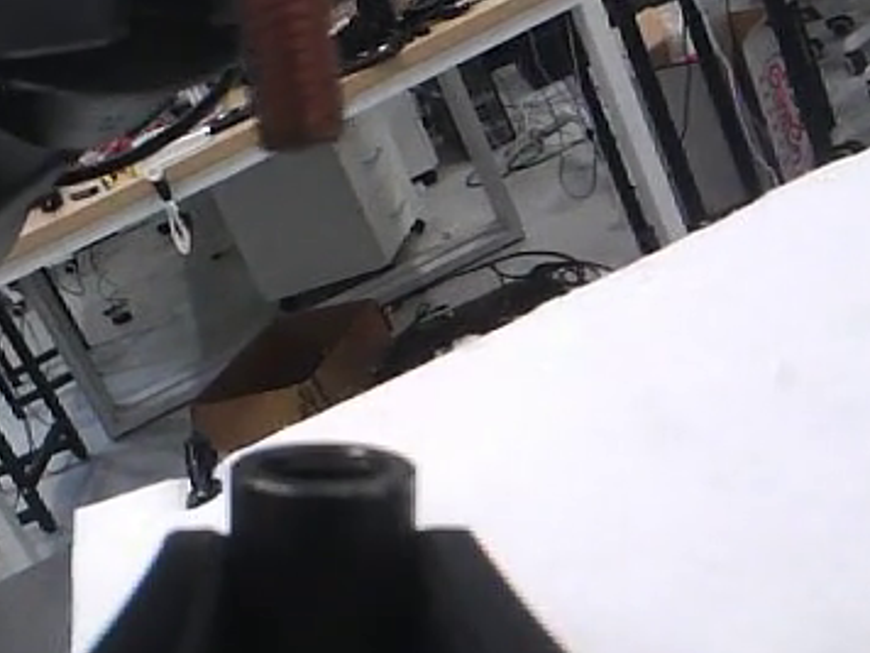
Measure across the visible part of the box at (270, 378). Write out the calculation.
Real size ≈ 40.5 cm
Edge pixels: (191, 415), (388, 323)
Size in the image = √((388 - 191)² + (415 - 323)²) = 217 px
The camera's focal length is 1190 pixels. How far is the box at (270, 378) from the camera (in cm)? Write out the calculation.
Distance from the camera = focal length · real size / size in the image = 1190 · 40.5 / 217 = 222.1 cm
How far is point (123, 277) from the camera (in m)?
3.41
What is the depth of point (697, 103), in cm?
227.1
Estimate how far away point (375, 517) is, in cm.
10.6
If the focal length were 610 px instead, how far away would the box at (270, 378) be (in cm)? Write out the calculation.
Distance from the camera = focal length · real size / size in the image = 610 · 40.5 / 217 = 113.8 cm
